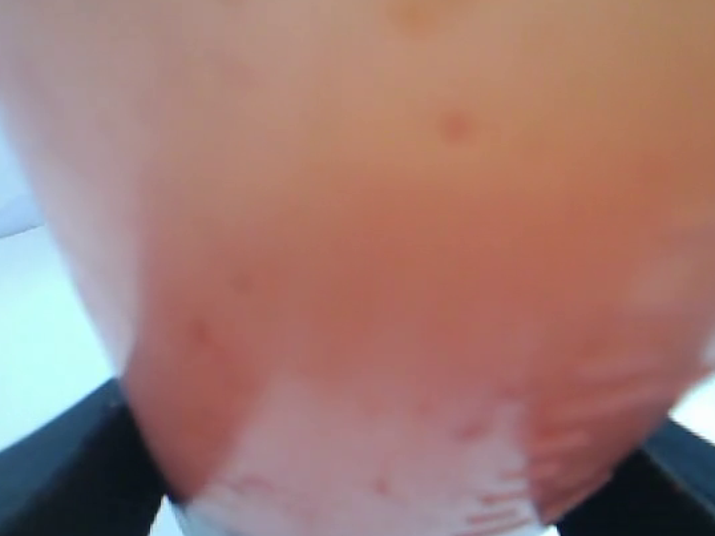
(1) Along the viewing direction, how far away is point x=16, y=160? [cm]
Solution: 56.8 cm
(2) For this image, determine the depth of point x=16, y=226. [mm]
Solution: 604 mm
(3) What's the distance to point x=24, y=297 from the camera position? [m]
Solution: 0.534 m
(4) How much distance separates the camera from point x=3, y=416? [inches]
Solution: 17.2 in
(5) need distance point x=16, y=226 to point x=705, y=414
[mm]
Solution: 577 mm
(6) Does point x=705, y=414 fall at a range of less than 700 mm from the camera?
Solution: Yep
